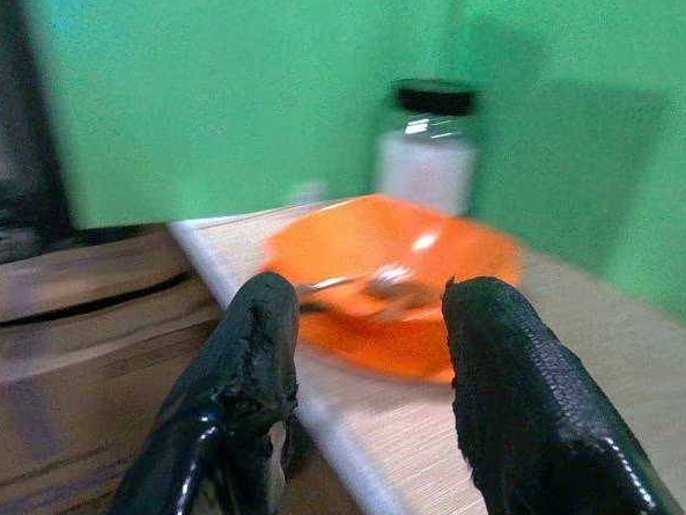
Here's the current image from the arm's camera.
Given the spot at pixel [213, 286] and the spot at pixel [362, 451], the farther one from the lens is the spot at pixel [213, 286].
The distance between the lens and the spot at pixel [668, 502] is fifty-three millimetres.
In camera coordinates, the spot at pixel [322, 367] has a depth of three hundred fourteen millimetres.
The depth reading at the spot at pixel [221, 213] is five hundred thirty-seven millimetres.
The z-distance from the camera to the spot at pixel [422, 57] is five hundred fifty-four millimetres.
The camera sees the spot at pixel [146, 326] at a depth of six hundred thirteen millimetres.
